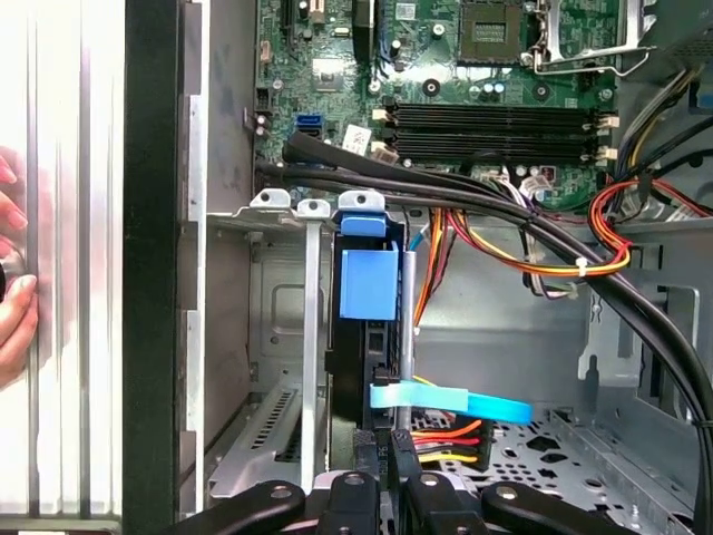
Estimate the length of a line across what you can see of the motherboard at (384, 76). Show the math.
Real span ≈ 23.2 cm
Edges: (259, 55), (602, 114)
Span in the image = √((602 - 259)² + (114 - 55)²) = 348 px
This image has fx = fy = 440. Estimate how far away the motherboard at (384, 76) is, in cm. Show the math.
Depth = focal length · real span / span in the image = 440 · 23.2 / 348 = 29.3 cm
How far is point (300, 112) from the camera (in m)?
0.303
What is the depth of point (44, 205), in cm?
32.9
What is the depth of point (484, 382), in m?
0.326
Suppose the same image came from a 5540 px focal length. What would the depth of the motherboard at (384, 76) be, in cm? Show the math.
Depth = focal length · real span / span in the image = 5540 · 23.2 / 348 = 369.3 cm
